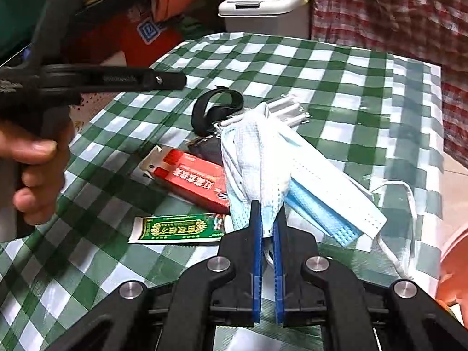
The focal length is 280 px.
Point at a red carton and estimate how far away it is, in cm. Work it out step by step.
Location: (198, 181)
Edges: (180, 196), (200, 158)
Span in the image = sqrt((200 - 180)**2 + (196 - 158)**2) = 43 px
Actual span ~ 3.9 cm
Distance = focal length * actual span / span in the image = 280 * 3.9 / 43 = 25.4 cm
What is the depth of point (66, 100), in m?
0.151
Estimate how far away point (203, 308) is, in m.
0.061
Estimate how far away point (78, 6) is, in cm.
14.8
